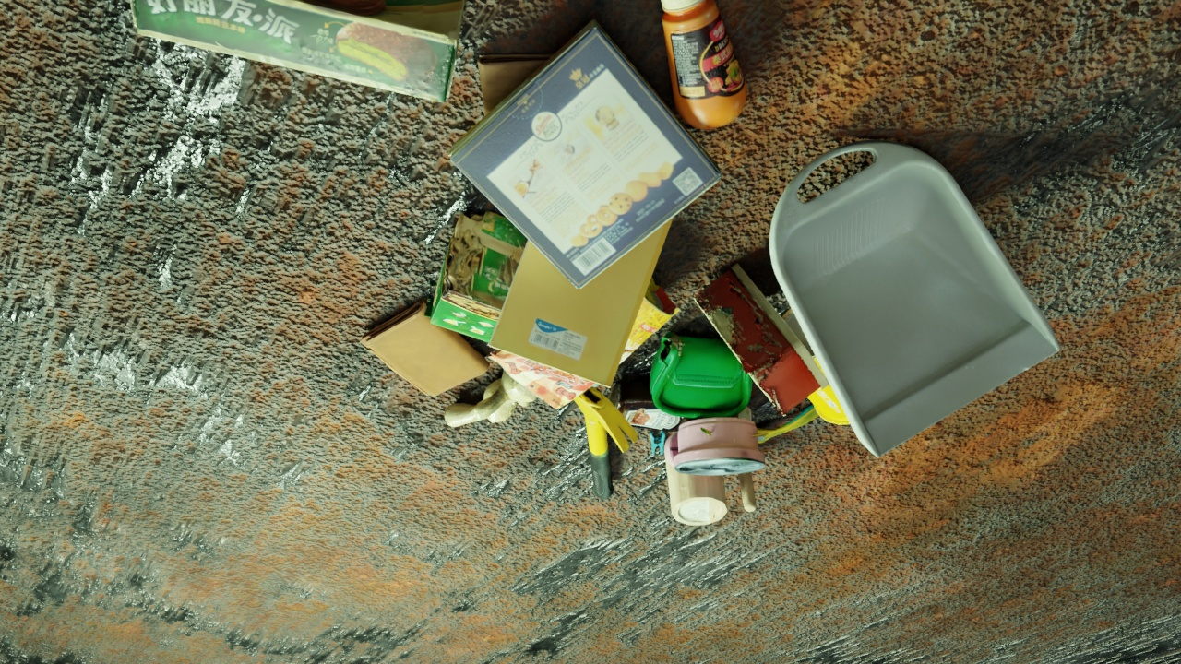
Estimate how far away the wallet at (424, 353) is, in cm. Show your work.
Endpoints: (361, 340), (488, 367)
Physical size ≈ 16.2 cm
Apparent size = sqrt((488 - 361)^2 + (367 - 340)^2) = 130 px
Focal length ≈ 850 px
Depth = focal length * physical size / apparent size = 850 * 16.2 / 130 = 105.9 cm
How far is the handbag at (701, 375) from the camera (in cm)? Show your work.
Endpoints: (649, 382), (752, 382)
Physical size ≈ 13.0 cm
Apparent size = 752 - 649 = 103 px
Depth = focal length * physical size / apparent size = 850 * 13.0 / 103 = 107.3 cm
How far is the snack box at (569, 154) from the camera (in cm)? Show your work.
Endpoints: (517, 87), (648, 237)
Physical size ≈ 18.6 cm
Apparent size = sqrt((648 - 517)^2 + (237 - 87)^2) = 199 px
Depth = focal length * physical size / apparent size = 850 * 18.6 / 199 = 79.4 cm
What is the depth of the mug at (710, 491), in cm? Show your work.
Endpoints: (668, 493), (755, 506)
Physical size ≈ 12.7 cm
Apparent size = sqrt((755 - 668)^2 + (506 - 493)^2) = 88 px
Depth = focal length * physical size / apparent size = 850 * 12.7 / 88 = 122.7 cm
